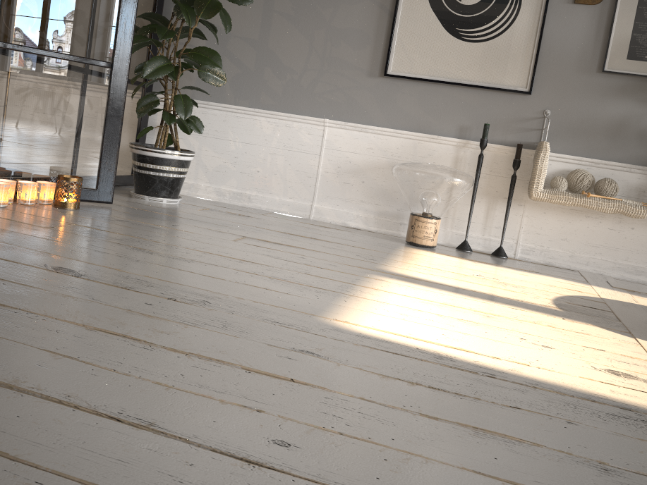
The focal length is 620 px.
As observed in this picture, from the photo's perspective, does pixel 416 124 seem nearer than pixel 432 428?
No

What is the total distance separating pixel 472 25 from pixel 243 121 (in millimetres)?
1443

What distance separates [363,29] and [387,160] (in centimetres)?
77

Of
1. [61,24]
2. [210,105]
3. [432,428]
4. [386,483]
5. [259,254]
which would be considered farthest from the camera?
[210,105]

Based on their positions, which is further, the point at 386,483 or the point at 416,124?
the point at 416,124

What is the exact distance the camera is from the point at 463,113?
3436mm

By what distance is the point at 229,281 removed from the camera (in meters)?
1.92

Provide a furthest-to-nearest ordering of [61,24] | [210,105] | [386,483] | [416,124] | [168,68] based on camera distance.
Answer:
[210,105] → [416,124] → [168,68] → [61,24] → [386,483]

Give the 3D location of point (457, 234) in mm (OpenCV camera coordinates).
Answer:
(751, -47, 3508)

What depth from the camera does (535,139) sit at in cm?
336

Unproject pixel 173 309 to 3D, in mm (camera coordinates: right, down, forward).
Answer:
(-370, 164, 1557)

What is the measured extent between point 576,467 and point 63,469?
796mm

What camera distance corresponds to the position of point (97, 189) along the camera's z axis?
2.94m

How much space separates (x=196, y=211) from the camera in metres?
3.27

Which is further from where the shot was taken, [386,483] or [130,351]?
[130,351]

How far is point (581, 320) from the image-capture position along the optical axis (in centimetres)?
216

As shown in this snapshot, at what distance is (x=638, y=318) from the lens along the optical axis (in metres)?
2.34

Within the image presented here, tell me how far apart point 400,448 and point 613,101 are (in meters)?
2.82

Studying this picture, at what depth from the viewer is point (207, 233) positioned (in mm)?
2669

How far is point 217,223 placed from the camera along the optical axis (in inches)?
118

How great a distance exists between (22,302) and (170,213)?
65.5 inches

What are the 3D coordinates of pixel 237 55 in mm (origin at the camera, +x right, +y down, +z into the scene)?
(-525, -1142, 3735)

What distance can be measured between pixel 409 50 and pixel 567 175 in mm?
1099
